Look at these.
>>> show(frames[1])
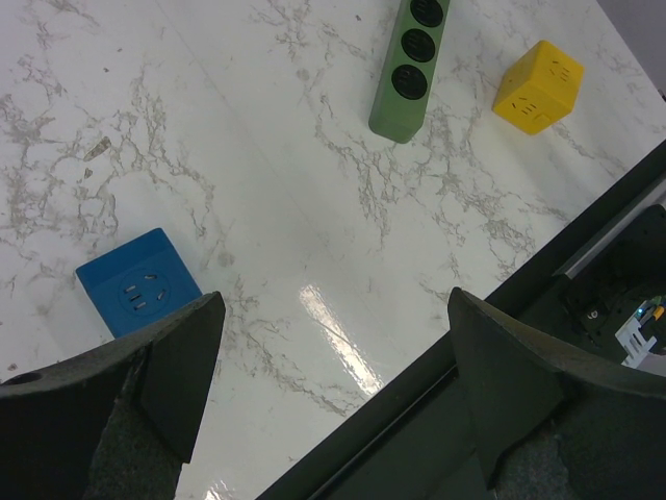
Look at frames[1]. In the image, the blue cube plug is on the left.
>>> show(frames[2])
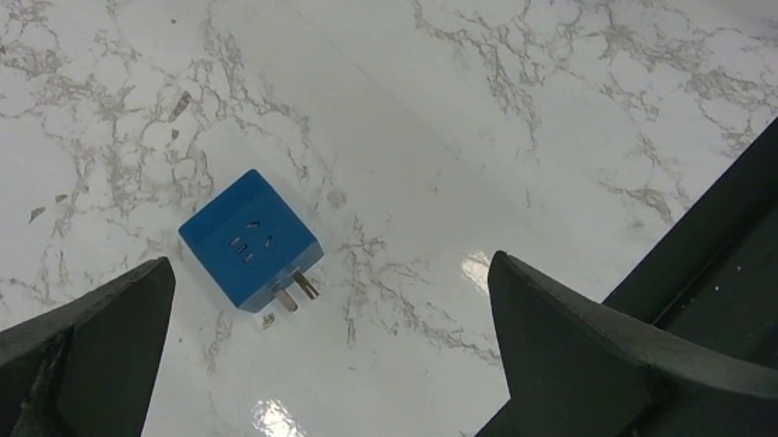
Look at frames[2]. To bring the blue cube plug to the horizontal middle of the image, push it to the right.
